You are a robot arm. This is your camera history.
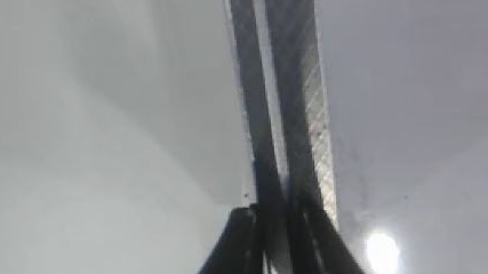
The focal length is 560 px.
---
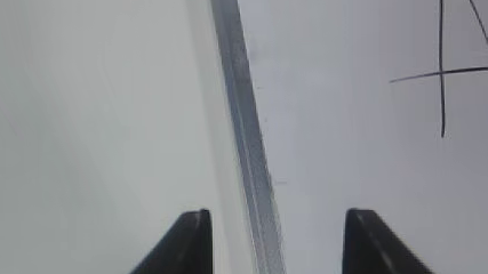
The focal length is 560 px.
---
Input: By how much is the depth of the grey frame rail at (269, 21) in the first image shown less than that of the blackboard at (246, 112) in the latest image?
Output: 10.0 in
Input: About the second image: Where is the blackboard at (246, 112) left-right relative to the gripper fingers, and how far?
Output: Left 0.8 in
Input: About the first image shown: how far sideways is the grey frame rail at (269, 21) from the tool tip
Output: Left 0.1 in
